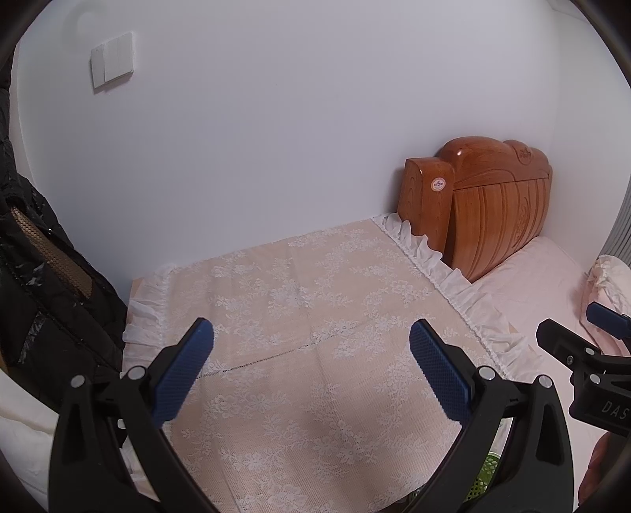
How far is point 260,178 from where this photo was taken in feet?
1.61

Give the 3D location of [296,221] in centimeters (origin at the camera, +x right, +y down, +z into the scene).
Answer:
(-3.5, -8.8, 59.2)

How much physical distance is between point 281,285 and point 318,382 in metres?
0.22

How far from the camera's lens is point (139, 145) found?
34.1cm

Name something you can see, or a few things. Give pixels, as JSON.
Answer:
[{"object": "basket", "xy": [487, 472]}]

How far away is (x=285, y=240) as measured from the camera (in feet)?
1.97

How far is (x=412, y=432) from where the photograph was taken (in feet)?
0.84

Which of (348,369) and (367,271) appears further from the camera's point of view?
(367,271)

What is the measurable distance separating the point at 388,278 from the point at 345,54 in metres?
0.50

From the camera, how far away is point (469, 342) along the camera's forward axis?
35.6cm

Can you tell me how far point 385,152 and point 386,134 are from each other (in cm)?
4.8

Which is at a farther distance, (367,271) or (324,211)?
(324,211)

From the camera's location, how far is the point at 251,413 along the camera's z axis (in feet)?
0.96

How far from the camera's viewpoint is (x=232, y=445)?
0.25 metres

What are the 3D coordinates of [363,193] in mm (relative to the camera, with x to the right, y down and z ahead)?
(139, -169, 616)

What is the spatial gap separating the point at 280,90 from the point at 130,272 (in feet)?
1.76

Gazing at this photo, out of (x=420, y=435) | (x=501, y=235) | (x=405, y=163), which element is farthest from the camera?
(x=501, y=235)

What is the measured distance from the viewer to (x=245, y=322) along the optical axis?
0.42 metres
